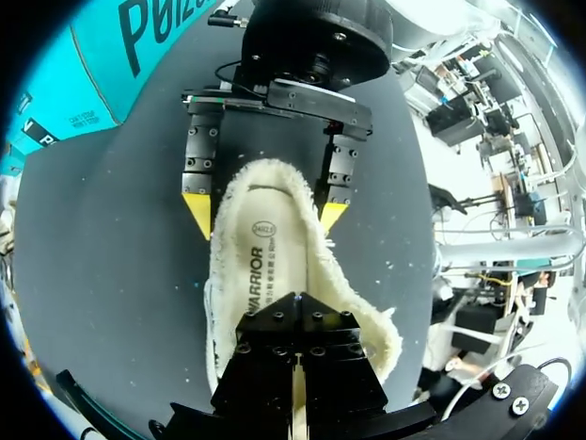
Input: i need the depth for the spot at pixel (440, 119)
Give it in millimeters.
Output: approximately 1361 millimeters
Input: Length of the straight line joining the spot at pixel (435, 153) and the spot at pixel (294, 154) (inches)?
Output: approximately 84.5 inches
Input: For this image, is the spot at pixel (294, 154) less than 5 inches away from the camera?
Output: no
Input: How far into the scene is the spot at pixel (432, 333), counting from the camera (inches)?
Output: approximately 50.5 inches
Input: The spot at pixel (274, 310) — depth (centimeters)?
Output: approximately 8.9 centimeters
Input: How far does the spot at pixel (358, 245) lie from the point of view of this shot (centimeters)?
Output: approximately 20.0 centimeters
